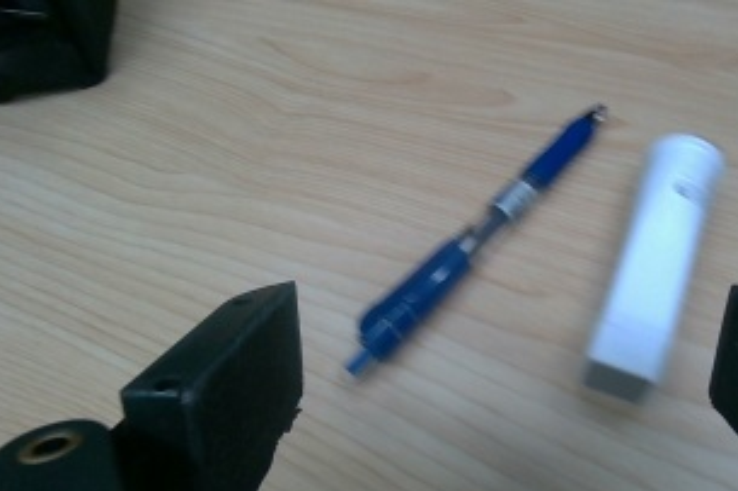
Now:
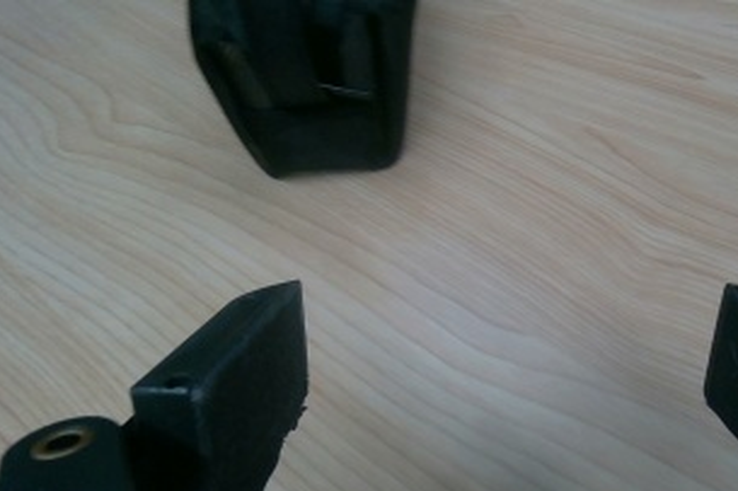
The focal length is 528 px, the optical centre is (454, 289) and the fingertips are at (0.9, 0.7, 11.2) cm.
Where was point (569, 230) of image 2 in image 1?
[231, 105]
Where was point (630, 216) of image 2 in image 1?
[278, 90]
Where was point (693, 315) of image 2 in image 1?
[306, 142]
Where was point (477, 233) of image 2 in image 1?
[161, 117]
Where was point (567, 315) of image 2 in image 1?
[216, 157]
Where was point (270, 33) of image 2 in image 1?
out of view
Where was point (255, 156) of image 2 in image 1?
out of view
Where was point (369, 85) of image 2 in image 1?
[44, 6]
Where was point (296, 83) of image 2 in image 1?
out of view
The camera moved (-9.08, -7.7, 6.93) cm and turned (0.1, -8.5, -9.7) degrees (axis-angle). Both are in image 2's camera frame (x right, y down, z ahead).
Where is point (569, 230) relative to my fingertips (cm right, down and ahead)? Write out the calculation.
Same point in image 1: (231, 105)
Lens distortion: small
With the camera's turn undone = (231, 105) rotated by (-0.1, 8.5, 9.7) degrees = (350, 87)
Shift in x = 350 − 569 = -219 px
Pixels from centre = 350 − 454 = -104 px
Depth = (focal length × move right − pixels from centre × move ahead) ÷ shift = (528 × (-9.08) − (-104) × 6.93) ÷ (-219) = (-4794.24 − (-720.72)) ÷ (-219) = -4073.52 ÷ (-219) = 18.6 cm
Right of the camera = (x − centre x) × depth ÷ focal length = (569 − 454) × 18.6 ÷ 528 = 4.1 cm
Down from the camera = (y − centre y) × depth ÷ focal length = (230 − 289) × 18.6 ÷ 528 = -2.1 cm
From the fingertips = (right, down, depth) − fingertips = (4.1, -2.1, 18.6) − (0.9, 0.7, 11.2) = (3.2, -2.8, 7.4) cm
If I closed now, would that point be between the fingertips? no
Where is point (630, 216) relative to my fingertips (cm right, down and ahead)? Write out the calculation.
Same point in image 1: (278, 90)
Lens distortion: small
With the camera's turn undone = (278, 90) rotated by (-0.1, 8.5, 9.7) degrees = (395, 78)
Shift in x = 395 − 630 = -235 px
Pixels from centre = 395 − 454 = -59 px
Depth = (focal length × move right − pixels from centre × move ahead) ÷ shift = (528 × (-9.08) − (-59) × 6.93) ÷ (-235) = (-4794.24 − (-408.87)) ÷ (-235) = -4385.37 ÷ (-235) = 18.7 cm
Right of the camera = (x − centre x) × depth ÷ focal length = (630 − 454) × 18.7 ÷ 528 = 6.2 cm
Down from the camera = (y − centre y) × depth ÷ focal length = (216 − 289) × 18.7 ÷ 528 = -2.6 cm
From the fingertips = (right, down, depth) − fingertips = (6.2, -2.6, 18.7) − (0.9, 0.7, 11.2) = (5.3, -3.3, 7.5) cm
If I closed now, would that point be between the fingertips? no
